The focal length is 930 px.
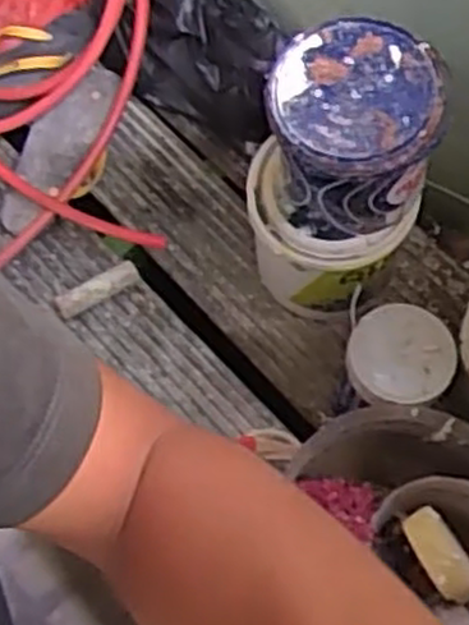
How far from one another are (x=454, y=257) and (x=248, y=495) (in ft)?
2.921

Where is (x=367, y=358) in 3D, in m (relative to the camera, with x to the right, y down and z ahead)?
(0.135, 0.046, 0.954)

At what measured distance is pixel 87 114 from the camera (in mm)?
1153

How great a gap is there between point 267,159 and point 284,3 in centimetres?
23.5

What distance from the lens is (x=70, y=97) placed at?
1.156 meters

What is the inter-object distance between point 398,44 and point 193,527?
2.056 ft

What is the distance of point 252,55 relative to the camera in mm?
1088

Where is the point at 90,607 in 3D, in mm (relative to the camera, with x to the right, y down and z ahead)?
(-228, 463, 1499)

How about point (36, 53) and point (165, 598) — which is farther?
point (36, 53)

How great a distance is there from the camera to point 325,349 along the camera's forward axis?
1121mm

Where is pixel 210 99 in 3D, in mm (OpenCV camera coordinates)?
(-31, -270, 1160)

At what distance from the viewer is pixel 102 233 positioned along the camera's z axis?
1.137 m

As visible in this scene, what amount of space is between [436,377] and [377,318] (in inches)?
3.28

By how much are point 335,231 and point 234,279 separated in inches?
8.83

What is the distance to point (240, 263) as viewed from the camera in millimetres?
1162

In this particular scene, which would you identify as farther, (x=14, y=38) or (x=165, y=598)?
(x=14, y=38)

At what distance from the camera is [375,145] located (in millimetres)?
797

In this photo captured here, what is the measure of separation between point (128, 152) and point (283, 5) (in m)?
0.275

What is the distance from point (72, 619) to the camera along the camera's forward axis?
1489 mm

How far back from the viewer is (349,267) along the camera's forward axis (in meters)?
0.971
